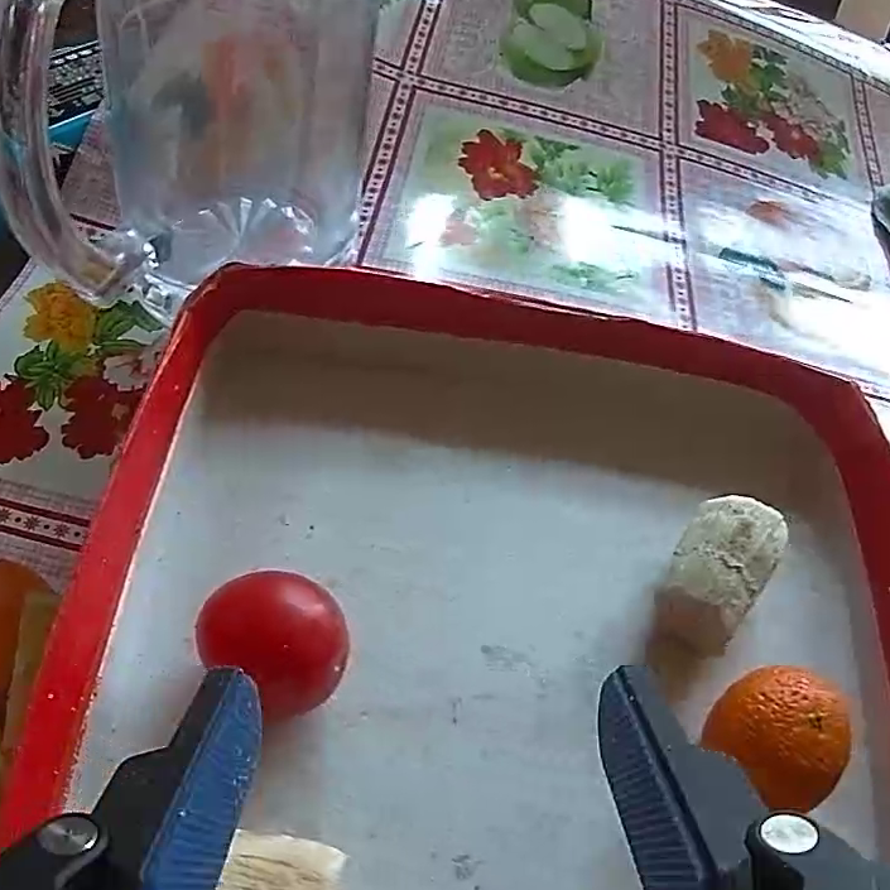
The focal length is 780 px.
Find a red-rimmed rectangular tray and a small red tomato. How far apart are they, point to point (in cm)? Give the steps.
Red-rimmed rectangular tray: at (112, 540), depth ≈ 16.3 cm
Small red tomato: at (273, 641), depth ≈ 15.0 cm
Difference across the image ≈ 4.4 cm
Depth difference = 16.3 − 15.0 = 1.3 cm
Straight-line distance = √(difference across the image² + depth difference²) = √(4.4² + 1.3²) = 4.6 cm
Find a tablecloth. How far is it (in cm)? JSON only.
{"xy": [818, 263], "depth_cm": 30.4}
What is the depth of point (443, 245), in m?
0.278
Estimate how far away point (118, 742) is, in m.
0.156
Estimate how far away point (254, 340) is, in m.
0.219
